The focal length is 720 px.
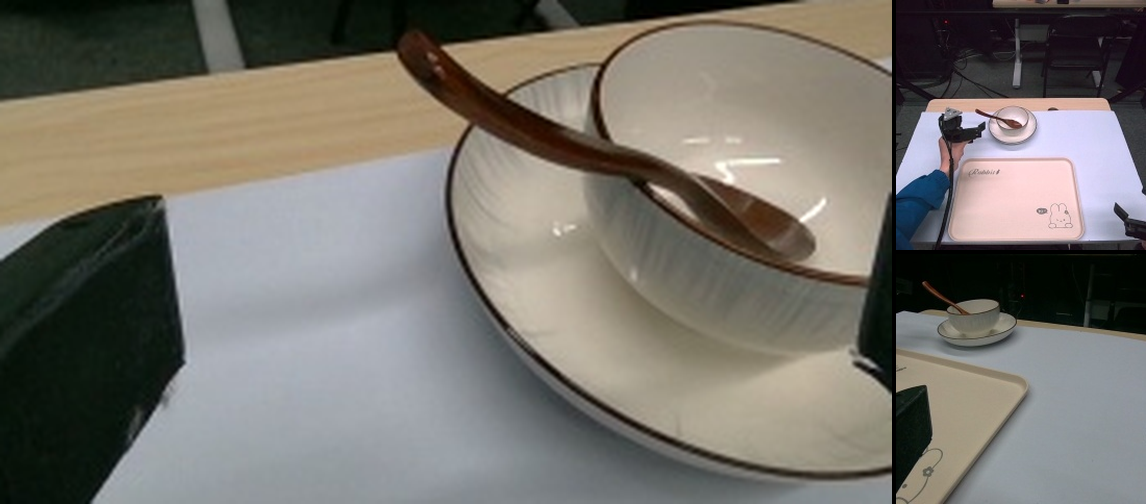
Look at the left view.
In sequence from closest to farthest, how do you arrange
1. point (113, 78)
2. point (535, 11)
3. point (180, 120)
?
point (180, 120) → point (113, 78) → point (535, 11)

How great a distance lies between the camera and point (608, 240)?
199 millimetres

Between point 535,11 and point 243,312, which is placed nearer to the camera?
point 243,312

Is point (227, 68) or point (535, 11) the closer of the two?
point (227, 68)

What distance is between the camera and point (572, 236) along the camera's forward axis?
250 mm

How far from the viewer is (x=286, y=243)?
248mm

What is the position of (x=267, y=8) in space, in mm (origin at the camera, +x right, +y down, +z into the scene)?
(-379, -518, 1520)

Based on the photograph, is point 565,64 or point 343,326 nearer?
point 343,326

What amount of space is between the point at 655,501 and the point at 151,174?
8.88 inches

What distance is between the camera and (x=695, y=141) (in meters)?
0.239

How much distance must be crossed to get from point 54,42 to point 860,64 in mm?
1504

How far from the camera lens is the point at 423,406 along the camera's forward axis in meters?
0.211

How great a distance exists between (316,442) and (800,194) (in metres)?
0.174

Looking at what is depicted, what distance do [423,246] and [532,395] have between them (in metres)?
0.068

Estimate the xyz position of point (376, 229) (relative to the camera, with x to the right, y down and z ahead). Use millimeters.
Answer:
(-24, -8, 257)

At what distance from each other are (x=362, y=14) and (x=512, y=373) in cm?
143.9

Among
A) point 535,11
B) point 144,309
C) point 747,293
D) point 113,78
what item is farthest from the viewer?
point 535,11

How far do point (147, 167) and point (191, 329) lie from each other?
10.6 centimetres

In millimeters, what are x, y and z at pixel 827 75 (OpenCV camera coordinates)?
(126, -59, 230)

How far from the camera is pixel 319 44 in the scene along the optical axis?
4.759 ft

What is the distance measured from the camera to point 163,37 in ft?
4.707

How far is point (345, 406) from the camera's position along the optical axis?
20.8cm

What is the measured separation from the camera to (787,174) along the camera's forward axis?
239mm
